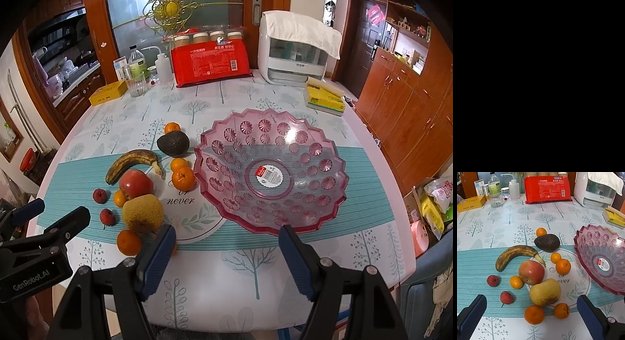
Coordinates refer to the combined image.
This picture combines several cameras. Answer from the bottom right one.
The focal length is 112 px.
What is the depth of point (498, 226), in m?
0.44
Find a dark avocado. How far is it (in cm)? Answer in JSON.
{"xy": [547, 242], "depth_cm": 32.6}
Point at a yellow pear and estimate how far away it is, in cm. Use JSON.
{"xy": [545, 292], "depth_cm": 22.1}
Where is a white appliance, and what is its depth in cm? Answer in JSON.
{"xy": [594, 189], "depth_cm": 44.8}
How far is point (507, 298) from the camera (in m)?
0.25
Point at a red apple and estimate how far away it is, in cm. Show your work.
Pixel: (531, 272)
Endpoints: (519, 268), (543, 277)
Apparent span = sqrt((543 - 519)^2 + (277 - 268)^2) = 26 px
True span ≈ 6.4 cm
Depth = focal length * true span / apparent span = 112 * 6.4 / 26 = 27.6 cm
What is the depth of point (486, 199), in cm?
60.4
